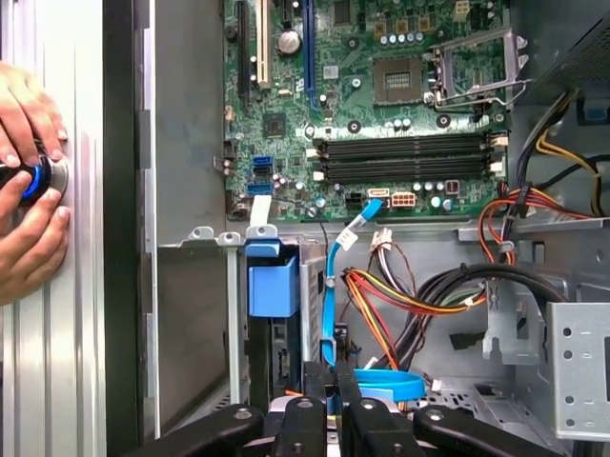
The surface at x=161, y=81 — depth? Give it in cm. A rough figure will do. Answer: Its depth is about 25 centimetres.
Length of the straight line joining the surface at x=25, y=280 and the surface at x=571, y=366? Give it in cm. A rough figure will do. Answer: Estimated: 45 centimetres.
Tell me how much more distant the surface at x=192, y=195 is than the surface at x=571, y=366. Give it in cm. A rough figure will do. Answer: It's 13 centimetres farther away.
